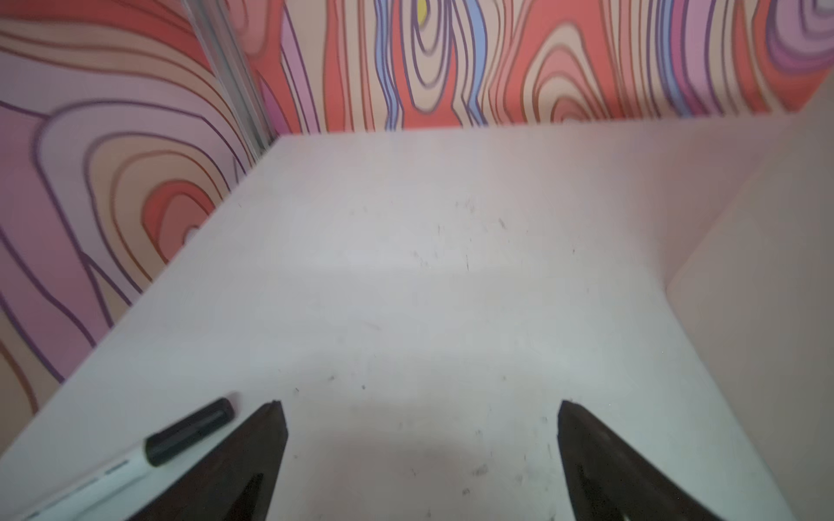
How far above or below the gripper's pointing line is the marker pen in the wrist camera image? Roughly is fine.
down 7 cm
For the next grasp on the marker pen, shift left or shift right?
left
